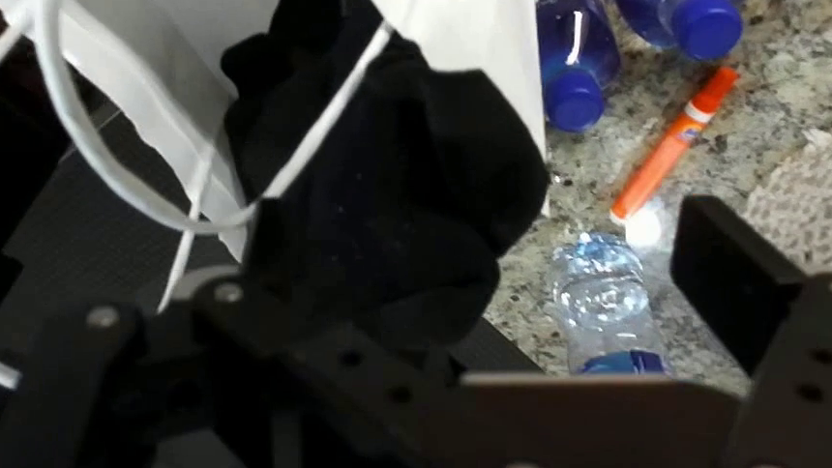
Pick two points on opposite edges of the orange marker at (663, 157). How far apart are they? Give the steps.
Real span ~ 12.8 cm
Edge pixels: (615, 221), (731, 68)
Span in the image = sqrt((731 - 615)**2 + (221 - 68)**2) = 192 px
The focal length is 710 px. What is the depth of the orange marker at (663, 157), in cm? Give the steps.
Depth = focal length * real span / span in the image = 710 * 12.8 / 192 = 47.3 cm
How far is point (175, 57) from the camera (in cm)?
25.6
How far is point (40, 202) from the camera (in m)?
1.90
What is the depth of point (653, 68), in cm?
43.8
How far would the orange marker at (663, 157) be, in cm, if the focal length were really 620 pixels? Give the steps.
Depth = focal length * real span / span in the image = 620 * 12.8 / 192 = 41.3 cm
